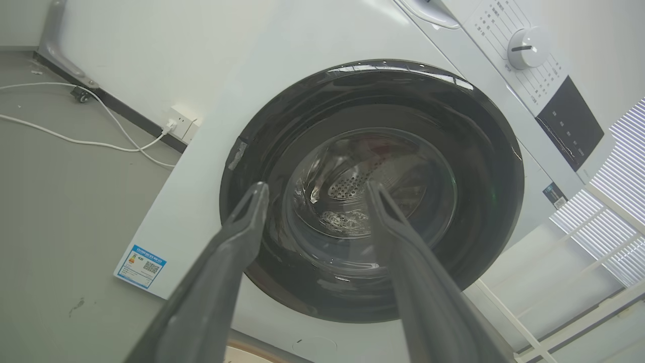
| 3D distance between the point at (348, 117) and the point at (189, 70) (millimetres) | 808 |
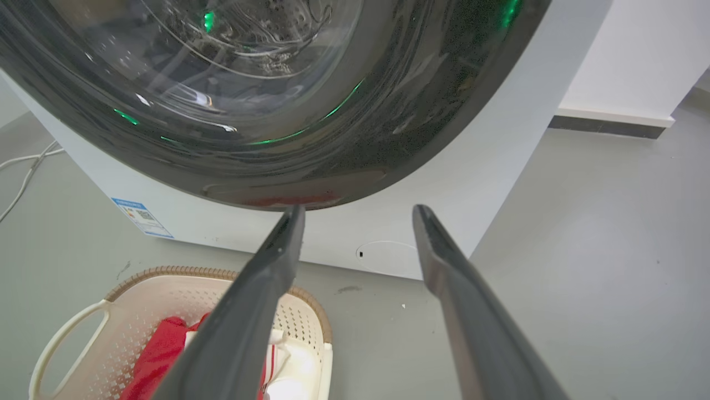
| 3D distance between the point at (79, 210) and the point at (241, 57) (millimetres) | 705 |
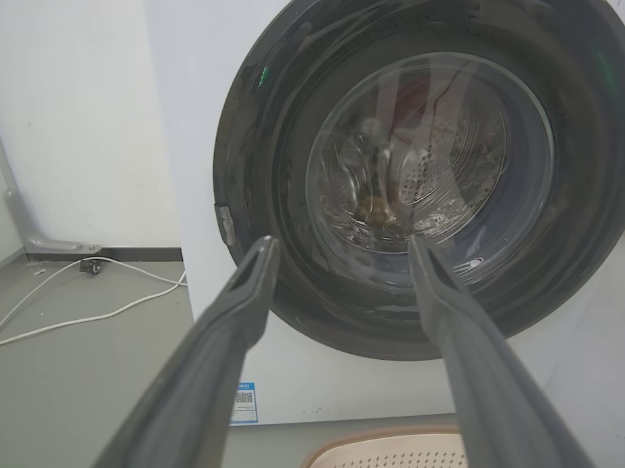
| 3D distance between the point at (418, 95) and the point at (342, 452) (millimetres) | 484 |
